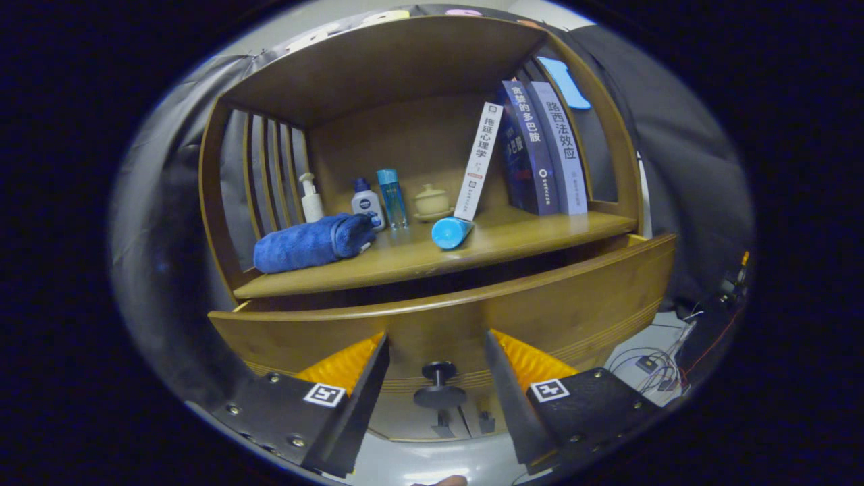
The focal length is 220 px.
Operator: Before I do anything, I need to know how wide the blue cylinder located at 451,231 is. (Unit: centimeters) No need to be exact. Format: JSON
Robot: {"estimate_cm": 3}
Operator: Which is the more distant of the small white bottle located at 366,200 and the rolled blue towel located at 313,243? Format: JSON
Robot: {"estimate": "small white bottle"}
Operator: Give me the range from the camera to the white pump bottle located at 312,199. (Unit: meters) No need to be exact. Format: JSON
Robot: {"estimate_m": 0.41}
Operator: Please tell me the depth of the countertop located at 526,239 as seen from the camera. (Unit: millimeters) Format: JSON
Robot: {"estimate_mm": 200}
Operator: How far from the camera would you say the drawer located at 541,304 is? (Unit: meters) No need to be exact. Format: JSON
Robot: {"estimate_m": 0.14}
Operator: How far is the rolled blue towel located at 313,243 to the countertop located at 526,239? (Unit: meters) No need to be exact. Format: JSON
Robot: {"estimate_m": 0.24}
